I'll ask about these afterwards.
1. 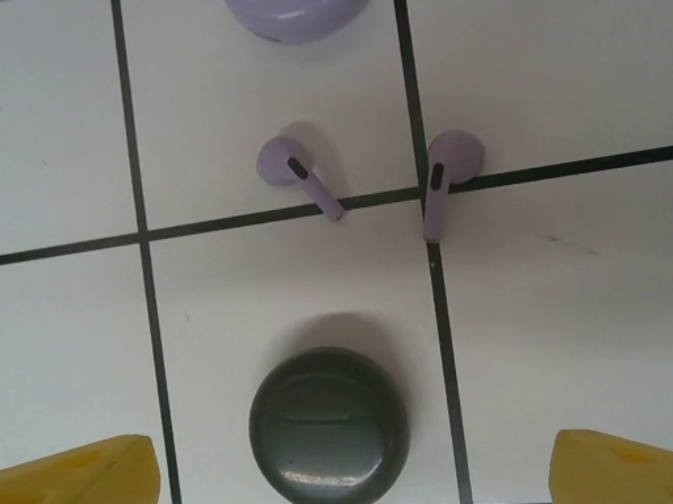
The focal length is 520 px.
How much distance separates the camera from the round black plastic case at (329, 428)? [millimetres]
151

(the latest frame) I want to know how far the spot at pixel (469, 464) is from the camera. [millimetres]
157

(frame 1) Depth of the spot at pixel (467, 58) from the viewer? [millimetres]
159

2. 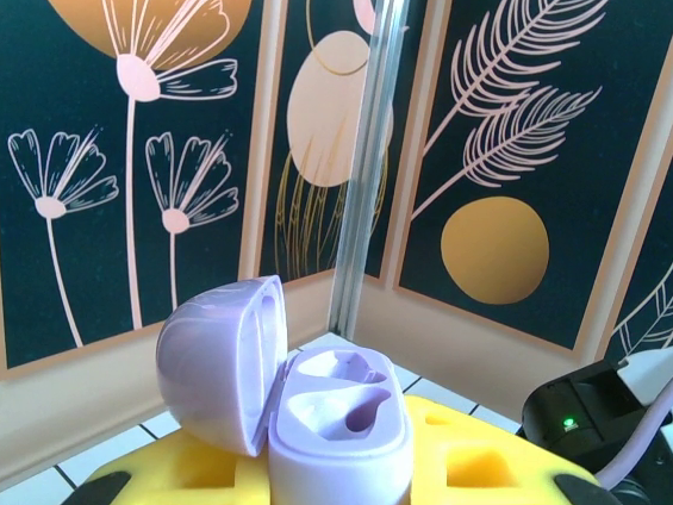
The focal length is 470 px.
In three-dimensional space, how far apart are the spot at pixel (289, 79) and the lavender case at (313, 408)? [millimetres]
660

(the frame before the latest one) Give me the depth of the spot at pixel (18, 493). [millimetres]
70

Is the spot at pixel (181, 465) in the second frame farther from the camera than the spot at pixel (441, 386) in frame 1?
no

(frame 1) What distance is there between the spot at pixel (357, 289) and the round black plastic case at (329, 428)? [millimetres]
44

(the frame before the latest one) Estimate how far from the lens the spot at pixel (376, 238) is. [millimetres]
165

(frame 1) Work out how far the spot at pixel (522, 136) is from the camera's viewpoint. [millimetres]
155

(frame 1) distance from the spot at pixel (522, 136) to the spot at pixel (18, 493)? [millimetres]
147

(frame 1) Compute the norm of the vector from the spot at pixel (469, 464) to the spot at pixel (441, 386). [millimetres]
25

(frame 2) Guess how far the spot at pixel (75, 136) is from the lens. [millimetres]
460

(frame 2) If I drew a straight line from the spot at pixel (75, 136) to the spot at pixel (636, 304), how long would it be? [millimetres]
732

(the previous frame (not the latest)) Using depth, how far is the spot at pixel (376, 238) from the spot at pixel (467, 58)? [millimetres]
62

